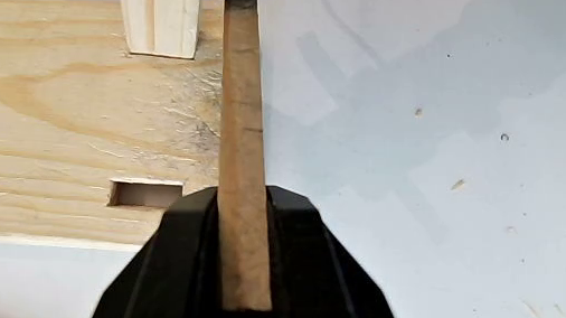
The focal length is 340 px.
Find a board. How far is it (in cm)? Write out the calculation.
Location: (21, 127)
Endpoints: (42, 242), (48, 0)
Size in pixels = √((48 − 42)² + (242 − 0)²) = 242 px
True size ≈ 13.2 cm
Distance = focal length × true size ÷ size in pixels = 340 × 13.2 ÷ 242 = 18.5 cm
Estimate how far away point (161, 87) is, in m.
0.18
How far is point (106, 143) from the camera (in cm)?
17.0
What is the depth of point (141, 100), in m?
0.17
